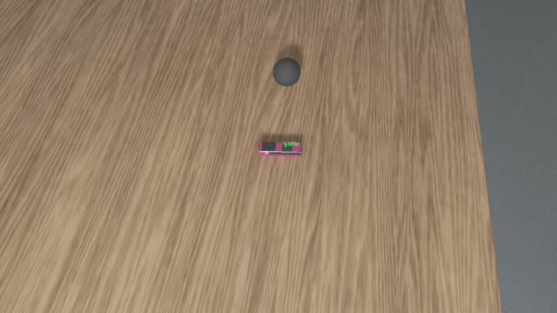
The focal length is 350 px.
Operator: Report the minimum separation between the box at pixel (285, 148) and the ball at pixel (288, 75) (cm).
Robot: 9.7 cm.
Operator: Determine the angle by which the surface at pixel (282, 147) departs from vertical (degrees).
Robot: 88°.
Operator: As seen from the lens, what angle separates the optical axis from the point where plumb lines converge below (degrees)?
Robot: 28°.
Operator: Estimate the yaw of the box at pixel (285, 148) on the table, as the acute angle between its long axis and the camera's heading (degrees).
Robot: 88°.
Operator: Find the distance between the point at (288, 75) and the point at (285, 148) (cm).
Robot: 11.4 cm.
